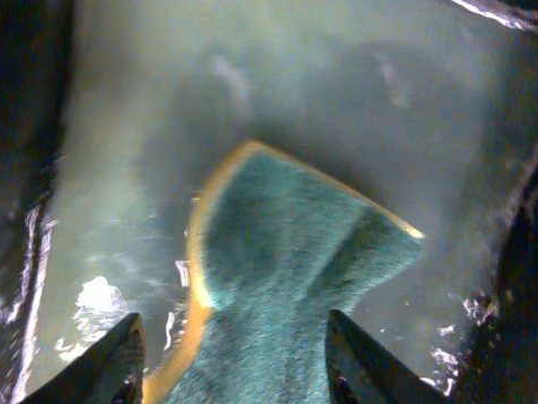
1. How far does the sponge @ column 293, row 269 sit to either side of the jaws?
2.2 centimetres to the right
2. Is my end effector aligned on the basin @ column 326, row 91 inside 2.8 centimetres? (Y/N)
N
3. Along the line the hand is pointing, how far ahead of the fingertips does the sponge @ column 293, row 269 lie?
4.5 centimetres
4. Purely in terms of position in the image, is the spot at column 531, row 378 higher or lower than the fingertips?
lower
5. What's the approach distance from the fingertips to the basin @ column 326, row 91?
6.9 centimetres
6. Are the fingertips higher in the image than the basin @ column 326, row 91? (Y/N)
N
